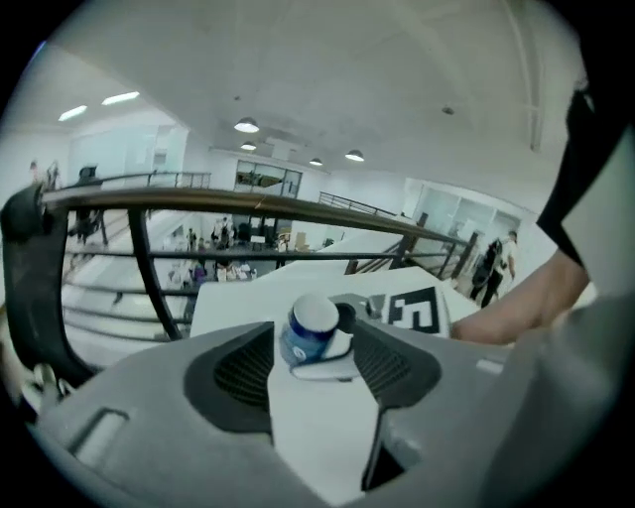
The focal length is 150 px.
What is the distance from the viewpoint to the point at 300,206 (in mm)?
521

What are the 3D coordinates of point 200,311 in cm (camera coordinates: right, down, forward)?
(-29.1, 15.0, 30.3)

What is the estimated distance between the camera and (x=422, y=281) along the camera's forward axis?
77.1cm

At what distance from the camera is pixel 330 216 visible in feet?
1.941

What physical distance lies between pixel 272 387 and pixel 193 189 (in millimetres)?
545

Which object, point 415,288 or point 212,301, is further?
point 415,288

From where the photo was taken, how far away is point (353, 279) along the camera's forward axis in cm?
64.1

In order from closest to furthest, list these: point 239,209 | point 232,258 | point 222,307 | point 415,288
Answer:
1. point 222,307
2. point 239,209
3. point 232,258
4. point 415,288

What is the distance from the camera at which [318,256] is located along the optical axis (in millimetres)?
704

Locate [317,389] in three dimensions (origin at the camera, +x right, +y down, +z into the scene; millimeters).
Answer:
(-1, 261, 222)

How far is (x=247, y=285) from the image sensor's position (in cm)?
44.3

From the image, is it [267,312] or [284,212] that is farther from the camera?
[284,212]

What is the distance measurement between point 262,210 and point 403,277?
77.6cm

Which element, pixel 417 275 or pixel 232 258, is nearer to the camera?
pixel 232 258

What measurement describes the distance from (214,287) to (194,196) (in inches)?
10.88

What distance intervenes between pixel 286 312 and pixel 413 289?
62.7 cm

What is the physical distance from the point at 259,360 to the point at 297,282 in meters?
0.433

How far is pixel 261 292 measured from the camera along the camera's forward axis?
43.3 cm

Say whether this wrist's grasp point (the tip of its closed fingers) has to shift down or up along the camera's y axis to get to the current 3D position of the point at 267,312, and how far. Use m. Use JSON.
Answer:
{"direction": "down", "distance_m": 0.109}

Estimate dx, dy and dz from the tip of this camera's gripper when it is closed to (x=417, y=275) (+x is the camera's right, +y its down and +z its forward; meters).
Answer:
(0.617, 0.100, 0.724)

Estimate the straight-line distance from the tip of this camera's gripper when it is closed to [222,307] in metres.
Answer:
0.356

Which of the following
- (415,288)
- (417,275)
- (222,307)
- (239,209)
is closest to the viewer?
(222,307)

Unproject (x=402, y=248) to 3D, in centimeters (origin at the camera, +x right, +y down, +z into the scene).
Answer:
(62.0, -1.8, 101.1)

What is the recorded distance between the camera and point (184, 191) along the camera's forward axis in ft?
1.111

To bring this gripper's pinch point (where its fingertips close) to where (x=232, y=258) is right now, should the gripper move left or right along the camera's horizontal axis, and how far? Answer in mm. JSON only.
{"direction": "left", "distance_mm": 334}

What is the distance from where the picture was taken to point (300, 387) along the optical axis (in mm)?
220

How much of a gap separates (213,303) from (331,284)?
1.314 ft
